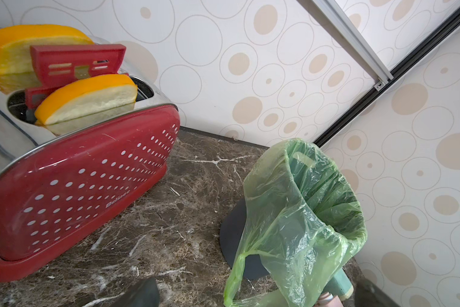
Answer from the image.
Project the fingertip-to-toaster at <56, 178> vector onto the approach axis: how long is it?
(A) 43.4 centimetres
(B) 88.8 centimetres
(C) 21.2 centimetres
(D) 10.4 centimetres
D
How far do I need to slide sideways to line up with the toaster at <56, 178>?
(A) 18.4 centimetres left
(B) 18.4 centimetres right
A
